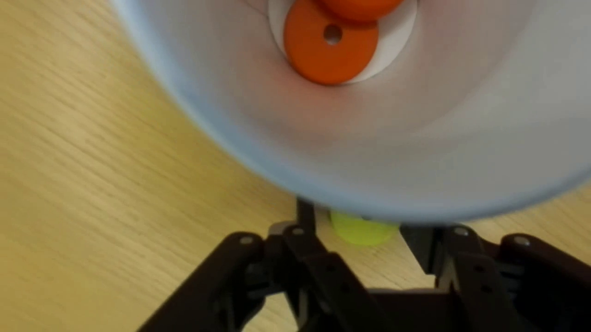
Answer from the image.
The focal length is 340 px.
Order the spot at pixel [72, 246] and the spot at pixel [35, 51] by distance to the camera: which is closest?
The spot at pixel [35, 51].

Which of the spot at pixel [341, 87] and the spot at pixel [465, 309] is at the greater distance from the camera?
The spot at pixel [341, 87].

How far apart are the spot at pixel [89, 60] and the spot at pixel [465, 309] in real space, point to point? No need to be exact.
168 mm.

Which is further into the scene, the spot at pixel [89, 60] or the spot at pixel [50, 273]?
The spot at pixel [50, 273].

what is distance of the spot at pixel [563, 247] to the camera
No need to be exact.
178 mm.

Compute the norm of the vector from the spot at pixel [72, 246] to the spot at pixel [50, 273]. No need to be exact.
22 mm.

